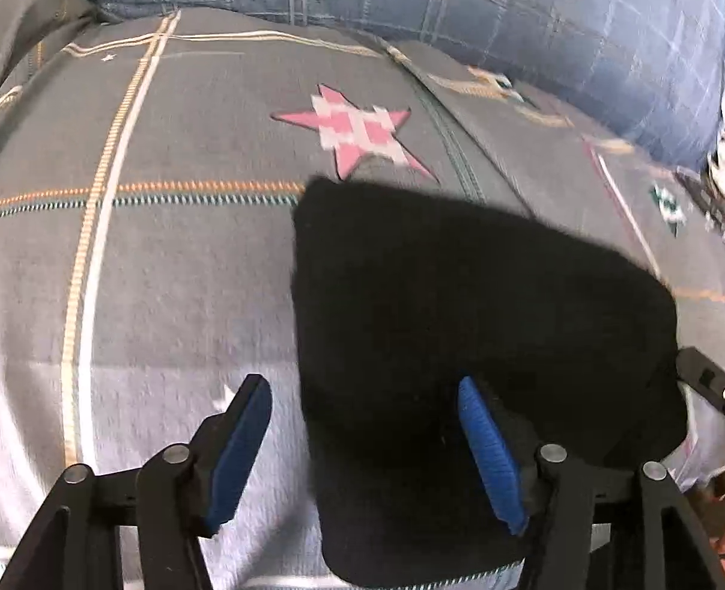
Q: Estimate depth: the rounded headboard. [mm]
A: Not found
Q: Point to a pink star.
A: (359, 132)
